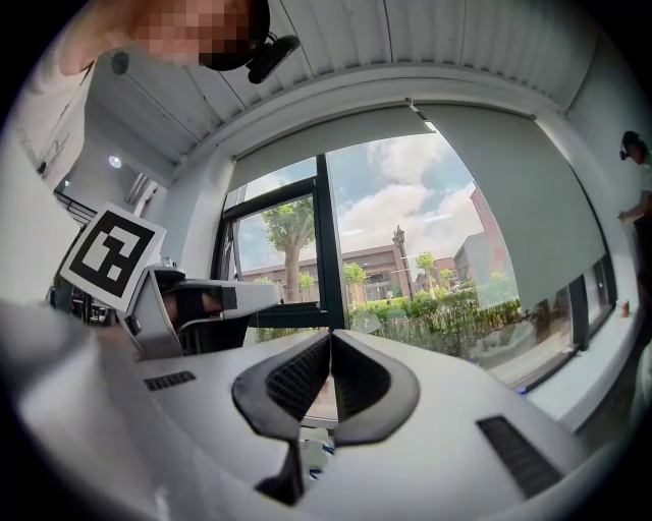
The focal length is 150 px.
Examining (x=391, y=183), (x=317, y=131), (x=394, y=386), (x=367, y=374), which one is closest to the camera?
(x=394, y=386)

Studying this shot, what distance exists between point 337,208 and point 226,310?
2.692 ft

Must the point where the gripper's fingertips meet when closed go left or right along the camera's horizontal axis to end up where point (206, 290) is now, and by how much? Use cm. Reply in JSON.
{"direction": "left", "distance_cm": 9.1}

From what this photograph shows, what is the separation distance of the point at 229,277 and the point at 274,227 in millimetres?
554

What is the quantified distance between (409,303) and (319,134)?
1.312 meters

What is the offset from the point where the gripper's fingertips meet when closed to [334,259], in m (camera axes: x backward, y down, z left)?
(-0.640, -0.039, -0.026)

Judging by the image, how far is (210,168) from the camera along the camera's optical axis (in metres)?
1.028

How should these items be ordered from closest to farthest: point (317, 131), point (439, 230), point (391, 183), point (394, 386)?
point (394, 386) < point (439, 230) < point (391, 183) < point (317, 131)

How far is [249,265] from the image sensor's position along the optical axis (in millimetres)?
1029

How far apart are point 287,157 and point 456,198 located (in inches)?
45.98

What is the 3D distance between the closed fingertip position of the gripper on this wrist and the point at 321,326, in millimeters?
666

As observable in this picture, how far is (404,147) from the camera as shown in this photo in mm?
806

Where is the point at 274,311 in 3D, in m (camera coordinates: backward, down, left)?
(-0.783, 0.299, 0.307)

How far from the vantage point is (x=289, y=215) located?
1012 millimetres

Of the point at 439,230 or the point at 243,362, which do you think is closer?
the point at 243,362

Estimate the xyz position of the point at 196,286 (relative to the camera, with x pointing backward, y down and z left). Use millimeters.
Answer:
(-95, 22, 103)

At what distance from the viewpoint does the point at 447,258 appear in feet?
2.153

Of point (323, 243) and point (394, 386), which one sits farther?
point (323, 243)

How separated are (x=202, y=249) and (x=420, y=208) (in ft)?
4.701

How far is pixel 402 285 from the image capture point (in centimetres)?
70.2

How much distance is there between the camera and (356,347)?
0.079 m

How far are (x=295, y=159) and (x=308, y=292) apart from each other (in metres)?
0.936

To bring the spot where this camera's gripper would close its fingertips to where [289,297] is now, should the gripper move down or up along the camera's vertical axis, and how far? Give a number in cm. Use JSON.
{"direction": "down", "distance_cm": 18.4}

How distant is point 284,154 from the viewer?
3.457 ft

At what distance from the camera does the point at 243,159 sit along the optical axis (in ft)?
4.060

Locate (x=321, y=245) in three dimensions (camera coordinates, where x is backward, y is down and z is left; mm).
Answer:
(-789, -59, 49)

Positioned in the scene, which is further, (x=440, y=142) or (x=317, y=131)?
(x=317, y=131)
